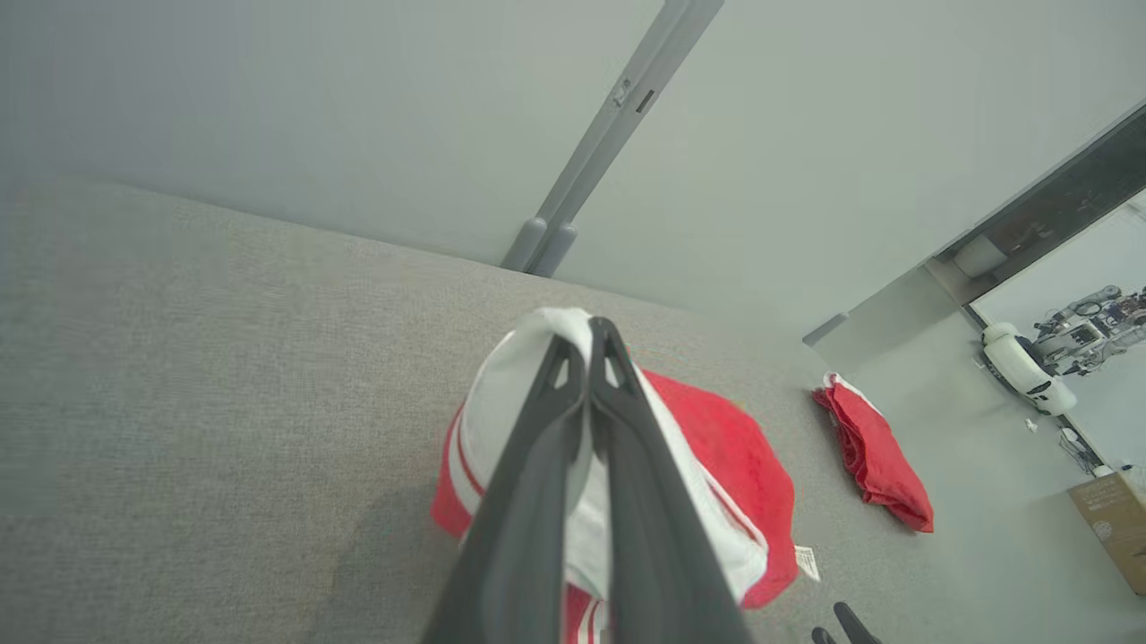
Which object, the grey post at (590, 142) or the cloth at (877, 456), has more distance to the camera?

The more distant is the grey post.

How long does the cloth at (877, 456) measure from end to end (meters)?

0.201 m.

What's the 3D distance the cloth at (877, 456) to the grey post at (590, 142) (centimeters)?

55.4 cm or so.

